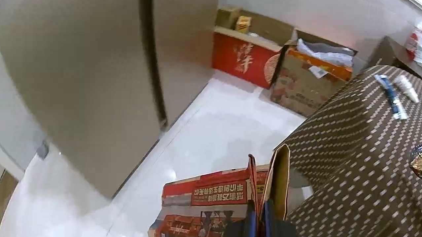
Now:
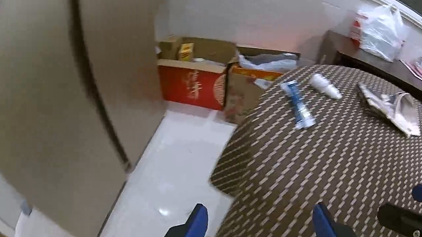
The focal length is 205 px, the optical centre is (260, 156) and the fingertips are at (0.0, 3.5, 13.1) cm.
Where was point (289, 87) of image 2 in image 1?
[383, 80]
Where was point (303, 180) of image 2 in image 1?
[405, 163]
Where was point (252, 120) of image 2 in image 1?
[360, 100]
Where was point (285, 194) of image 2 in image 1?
[396, 171]
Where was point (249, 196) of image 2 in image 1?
[366, 167]
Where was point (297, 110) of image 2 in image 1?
[393, 102]
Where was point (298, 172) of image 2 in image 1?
[401, 155]
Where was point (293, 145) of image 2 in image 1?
[395, 131]
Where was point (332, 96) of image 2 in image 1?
[412, 99]
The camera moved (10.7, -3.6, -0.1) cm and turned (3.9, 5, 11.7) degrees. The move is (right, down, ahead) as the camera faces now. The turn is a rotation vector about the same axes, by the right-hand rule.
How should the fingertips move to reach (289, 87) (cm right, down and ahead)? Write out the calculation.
Same point in image 1: (383, 80)
Lens distortion: too large to triangulate
Depth by eye ≈ 31.0 cm
Right of the camera ≈ 4.6 cm
Down from the camera ≈ -11.0 cm
From the fingertips = (right, down, depth) - fingertips = (4.6, -11.0, 31.0) - (0.0, 3.5, 13.1) = (4.6, -14.5, 17.9) cm
Between the fingers? no
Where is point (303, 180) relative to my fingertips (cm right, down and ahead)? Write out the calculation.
Same point in image 1: (405, 163)
Lens distortion: too large to triangulate
Depth by eye ≈ 21.1 cm
Right of the camera ≈ 4.6 cm
Down from the camera ≈ 2.5 cm
From the fingertips = (right, down, depth) - fingertips = (4.6, 2.5, 21.1) - (0.0, 3.5, 13.1) = (4.6, -1.0, 8.0) cm
Between the fingers? no
